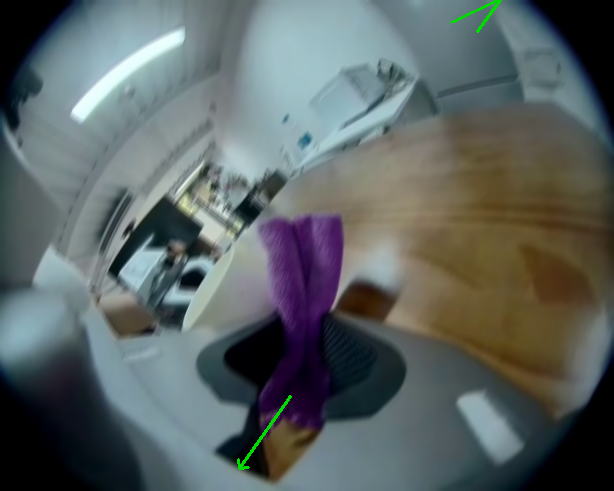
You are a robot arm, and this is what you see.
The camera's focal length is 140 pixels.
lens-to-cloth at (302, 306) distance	3.7 inches
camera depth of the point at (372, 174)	9.0 inches
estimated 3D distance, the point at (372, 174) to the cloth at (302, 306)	9.6 inches
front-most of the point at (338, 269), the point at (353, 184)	The point at (338, 269)
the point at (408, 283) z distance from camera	3.7 inches
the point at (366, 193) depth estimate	8.1 inches
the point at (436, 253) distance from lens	3.6 inches
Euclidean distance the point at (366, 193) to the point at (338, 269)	6.2 inches
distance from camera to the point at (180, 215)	62.2 inches
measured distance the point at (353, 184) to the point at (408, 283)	8.2 inches
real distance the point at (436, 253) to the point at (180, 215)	91.5 inches
